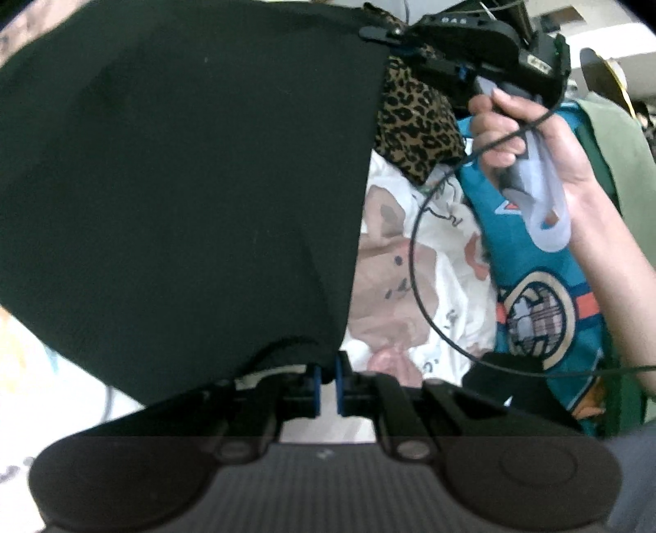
When you look at this picture and think about how far things are from the camera, which would you say is nearer, the surface at [462, 322] or the surface at [536, 67]? -> the surface at [536, 67]
Find the distance between the surface at [555, 413] and the camera. -> about 36.5 centimetres
how far away is the surface at [534, 145] from the camera in this shot -> about 16.8 centimetres
Range to the surface at [418, 233]? -> about 34.7 centimetres
The surface at [374, 331] vs the surface at [520, 256]: is the first one nearer the camera? Reply YES or NO. -> YES
How far is the surface at [418, 233] away from the surface at [536, 67]? -> about 23.5 centimetres
